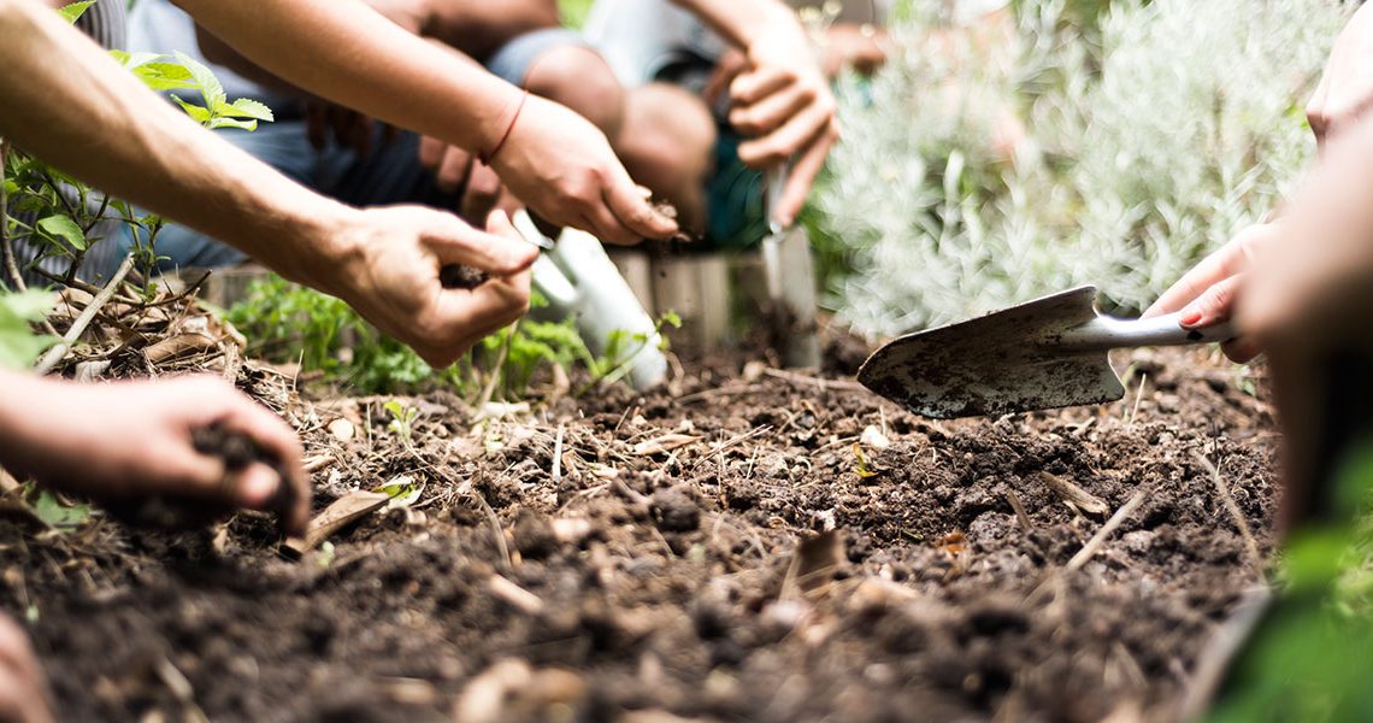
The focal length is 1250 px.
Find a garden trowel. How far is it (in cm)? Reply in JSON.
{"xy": [1020, 358], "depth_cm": 69.5}
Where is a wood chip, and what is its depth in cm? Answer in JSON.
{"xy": [335, 519], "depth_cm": 60.2}
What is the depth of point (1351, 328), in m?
0.423
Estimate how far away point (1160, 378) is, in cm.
90.9
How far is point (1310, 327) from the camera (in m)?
0.428
